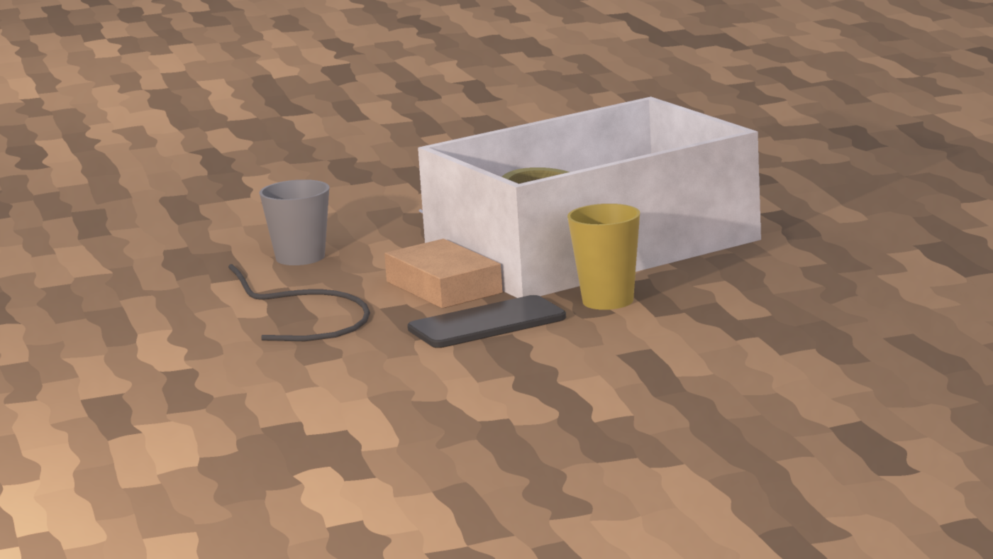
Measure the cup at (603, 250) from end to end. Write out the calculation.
Physical span ≈ 11.1 cm
Endpoints: (603, 203), (603, 309)
Span in pixels = 309 - 203 = 106 px
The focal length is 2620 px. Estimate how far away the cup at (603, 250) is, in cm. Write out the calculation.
Depth = focal length · physical span / span in pixels = 2620 · 11.1 / 106 = 274.4 cm
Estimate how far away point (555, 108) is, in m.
3.378
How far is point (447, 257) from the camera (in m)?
2.705
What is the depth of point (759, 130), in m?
3.215
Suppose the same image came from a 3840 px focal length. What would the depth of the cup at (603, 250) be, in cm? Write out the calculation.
Depth = focal length · physical span / span in pixels = 3840 · 11.1 / 106 = 402.1 cm
